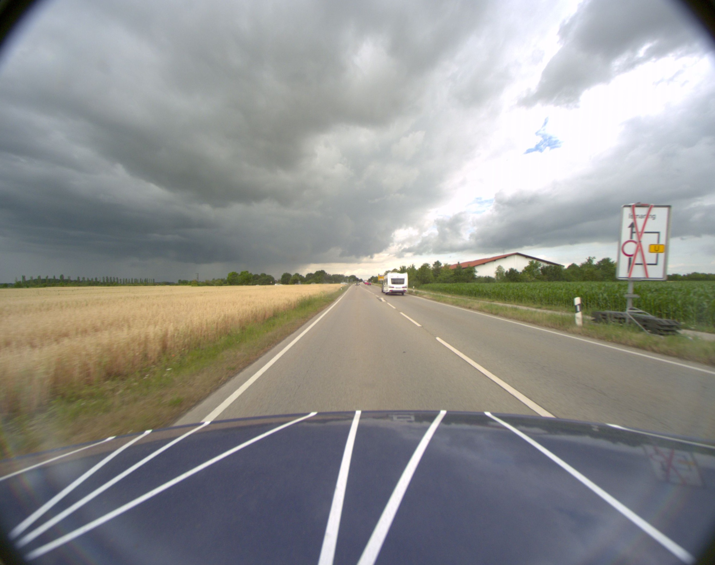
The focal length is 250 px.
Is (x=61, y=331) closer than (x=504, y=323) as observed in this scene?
Yes

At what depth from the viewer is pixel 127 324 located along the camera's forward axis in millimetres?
6139

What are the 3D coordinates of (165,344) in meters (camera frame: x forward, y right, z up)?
(5.52, -4.24, -1.31)

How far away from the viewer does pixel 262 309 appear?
34.3ft

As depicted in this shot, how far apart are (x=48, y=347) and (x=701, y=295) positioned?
22.2 metres

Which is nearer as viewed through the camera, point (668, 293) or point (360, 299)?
point (668, 293)

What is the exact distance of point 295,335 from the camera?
26.9 feet

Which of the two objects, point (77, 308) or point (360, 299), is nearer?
point (77, 308)

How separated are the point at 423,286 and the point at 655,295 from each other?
43819 mm

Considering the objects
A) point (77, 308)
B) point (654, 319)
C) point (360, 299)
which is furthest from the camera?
point (360, 299)

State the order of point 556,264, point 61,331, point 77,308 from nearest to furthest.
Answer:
point 61,331
point 77,308
point 556,264

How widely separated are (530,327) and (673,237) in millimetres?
4255

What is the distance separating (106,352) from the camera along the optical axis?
3.94 m

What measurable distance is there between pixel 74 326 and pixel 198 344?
8.58 feet

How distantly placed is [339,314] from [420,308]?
17.9 ft

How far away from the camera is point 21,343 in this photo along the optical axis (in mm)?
4243

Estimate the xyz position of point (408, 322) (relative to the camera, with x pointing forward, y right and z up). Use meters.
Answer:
(10.10, 1.98, -1.51)

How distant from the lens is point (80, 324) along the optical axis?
5728mm

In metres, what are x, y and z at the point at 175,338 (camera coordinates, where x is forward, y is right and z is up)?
(5.33, -3.89, -1.12)

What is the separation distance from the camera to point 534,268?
226 ft

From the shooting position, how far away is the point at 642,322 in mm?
10718

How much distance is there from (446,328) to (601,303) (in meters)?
11.3

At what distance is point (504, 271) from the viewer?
6895 centimetres
